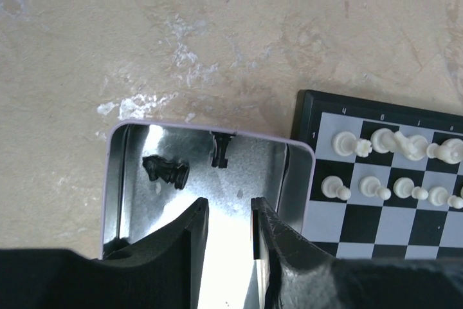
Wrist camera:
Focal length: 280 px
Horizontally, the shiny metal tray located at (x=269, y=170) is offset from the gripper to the right.
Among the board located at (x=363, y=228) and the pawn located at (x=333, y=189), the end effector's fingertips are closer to the pawn.
